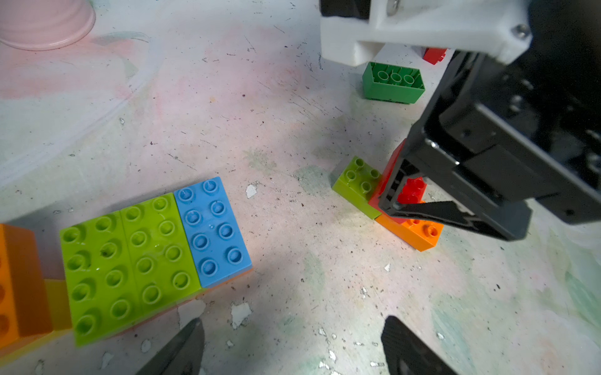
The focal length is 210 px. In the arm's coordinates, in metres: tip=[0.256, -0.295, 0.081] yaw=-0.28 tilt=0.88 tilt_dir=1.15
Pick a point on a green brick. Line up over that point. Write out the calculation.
Green brick: at (355, 184)
Spot straight below the gripper: (278, 310)
Offset right in the picture ≈ 0.063 m
Offset up in the picture ≈ 0.093 m
Picture right, in the arm's axes = (cos(yaw), sin(yaw)) = (cos(-0.28), sin(-0.28)) = (0.961, -0.276)
Picture up, in the arm's axes = (-sin(yaw), cos(yaw)) = (0.276, 0.961)
Move = offset right · picture right + offset up · picture up = 0.063 · (0.961, -0.276) + 0.093 · (0.276, 0.961) = (0.086, 0.072) m
Goal = tip + move = (0.256, -0.295) + (0.086, 0.072) = (0.342, -0.223) m
Length of the move = √(0.086² + 0.072²) = 0.112 m
Lined up already (within 0.02 m)? 0.112 ≥ 0.02, so no
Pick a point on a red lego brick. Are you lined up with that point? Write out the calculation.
Red lego brick: at (435, 55)
Spot straight below the gripper: (278, 310)
Offset right in the picture ≈ 0.199 m
Offset up in the picture ≈ 0.285 m
Picture right, in the arm's axes = (cos(yaw), sin(yaw)) = (cos(-0.28), sin(-0.28)) = (0.961, -0.276)
Picture up, in the arm's axes = (-sin(yaw), cos(yaw)) = (0.276, 0.961)
Move = offset right · picture right + offset up · picture up = 0.199 · (0.961, -0.276) + 0.285 · (0.276, 0.961) = (0.270, 0.219) m
Goal = tip + move = (0.256, -0.295) + (0.270, 0.219) = (0.526, -0.076) m
Length of the move = √(0.270² + 0.219²) = 0.348 m
Lined up (within 0.02 m)? 0.348 ≥ 0.02, so no
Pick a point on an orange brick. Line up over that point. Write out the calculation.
Orange brick: at (418, 232)
Spot straight below the gripper: (278, 310)
Offset right in the picture ≈ 0.114 m
Offset up in the picture ≈ 0.055 m
Picture right, in the arm's axes = (cos(yaw), sin(yaw)) = (cos(-0.28), sin(-0.28)) = (0.961, -0.276)
Picture up, in the arm's axes = (-sin(yaw), cos(yaw)) = (0.276, 0.961)
Move = offset right · picture right + offset up · picture up = 0.114 · (0.961, -0.276) + 0.055 · (0.276, 0.961) = (0.125, 0.021) m
Goal = tip + move = (0.256, -0.295) + (0.125, 0.021) = (0.381, -0.274) m
Length of the move = √(0.125² + 0.021²) = 0.127 m
Lined up already (within 0.02 m)? 0.127 ≥ 0.02, so no
